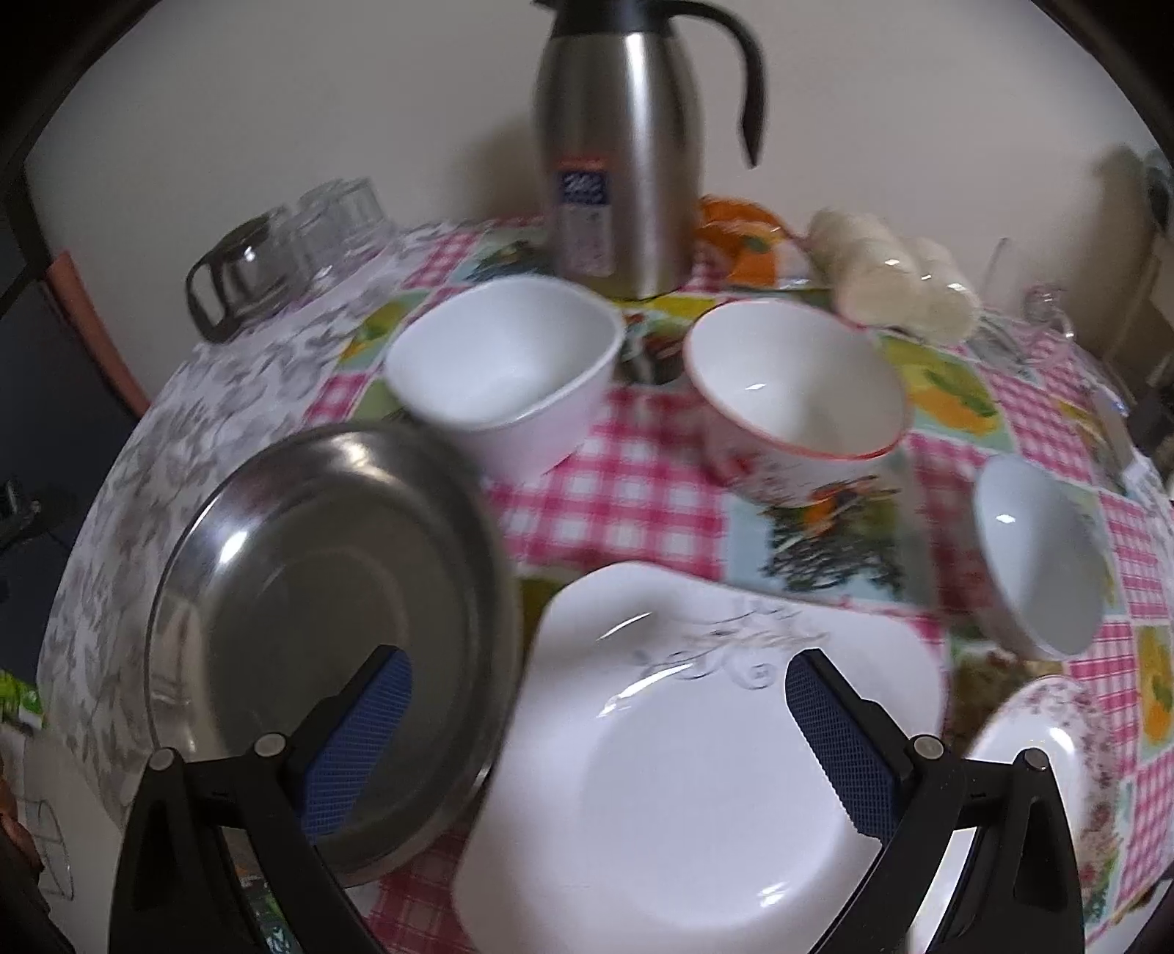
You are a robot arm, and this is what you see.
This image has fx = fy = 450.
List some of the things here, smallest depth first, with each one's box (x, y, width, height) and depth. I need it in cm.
- white floral plate: [453, 564, 491, 390], 14.8 cm
- metal bowl: [146, 424, 376, 461], 21.6 cm
- white bowl with red rim: [684, 299, 227, 207], 24.4 cm
- small white bowl: [384, 276, 240, 206], 26.9 cm
- orange plastic packet: [696, 196, 130, 95], 29.2 cm
- glass mug: [186, 206, 119, 137], 33.9 cm
- clear glass cup: [299, 178, 96, 92], 35.6 cm

